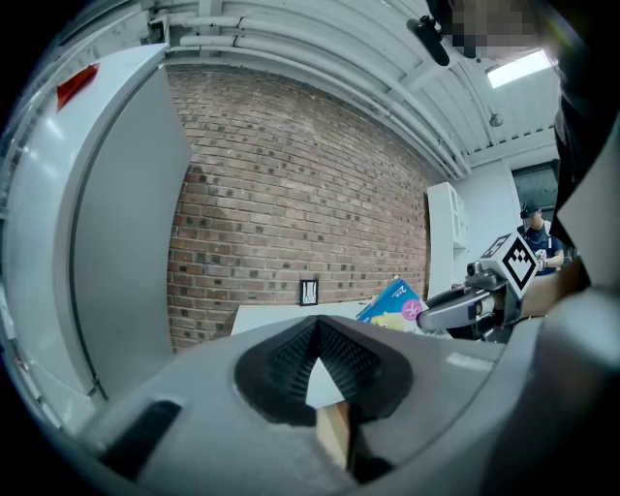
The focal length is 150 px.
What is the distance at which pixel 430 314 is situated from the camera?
0.150m

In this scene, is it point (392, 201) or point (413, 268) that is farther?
point (413, 268)

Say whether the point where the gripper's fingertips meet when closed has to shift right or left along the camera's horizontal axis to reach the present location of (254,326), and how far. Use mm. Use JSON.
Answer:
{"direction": "left", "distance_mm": 228}

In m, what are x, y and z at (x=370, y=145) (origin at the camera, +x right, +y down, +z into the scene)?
(0.526, -0.892, 1.125)

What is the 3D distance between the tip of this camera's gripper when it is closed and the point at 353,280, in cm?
91.5

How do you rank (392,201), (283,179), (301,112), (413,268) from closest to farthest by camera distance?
(283,179), (301,112), (392,201), (413,268)

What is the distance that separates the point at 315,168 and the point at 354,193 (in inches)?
12.98

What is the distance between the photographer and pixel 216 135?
651mm

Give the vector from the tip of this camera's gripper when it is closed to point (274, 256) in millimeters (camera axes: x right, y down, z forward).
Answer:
(-210, 10, 660)

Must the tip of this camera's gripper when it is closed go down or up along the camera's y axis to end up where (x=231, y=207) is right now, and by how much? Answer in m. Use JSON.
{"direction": "up", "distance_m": 0.243}

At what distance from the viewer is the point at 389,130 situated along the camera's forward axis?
4.258 ft

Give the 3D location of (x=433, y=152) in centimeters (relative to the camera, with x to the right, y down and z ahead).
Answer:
(161.4, -122.6, 142.1)

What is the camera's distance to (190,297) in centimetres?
58.5

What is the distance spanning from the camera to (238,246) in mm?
700

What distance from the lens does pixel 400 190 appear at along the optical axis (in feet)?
4.089

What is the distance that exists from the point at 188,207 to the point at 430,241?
2185mm

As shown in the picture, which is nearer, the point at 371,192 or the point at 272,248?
the point at 272,248

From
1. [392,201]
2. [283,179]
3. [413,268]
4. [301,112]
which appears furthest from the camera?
[413,268]

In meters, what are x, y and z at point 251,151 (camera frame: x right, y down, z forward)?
(-0.355, -0.543, 0.735)

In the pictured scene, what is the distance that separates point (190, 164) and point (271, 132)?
526mm

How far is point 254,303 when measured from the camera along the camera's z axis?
2.340ft

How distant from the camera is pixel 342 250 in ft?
3.085

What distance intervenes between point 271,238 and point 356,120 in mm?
1333

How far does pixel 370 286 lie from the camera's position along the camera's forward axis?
1025 mm

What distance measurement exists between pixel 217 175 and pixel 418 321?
951mm

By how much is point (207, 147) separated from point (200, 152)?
0.052m

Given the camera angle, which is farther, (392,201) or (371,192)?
(392,201)
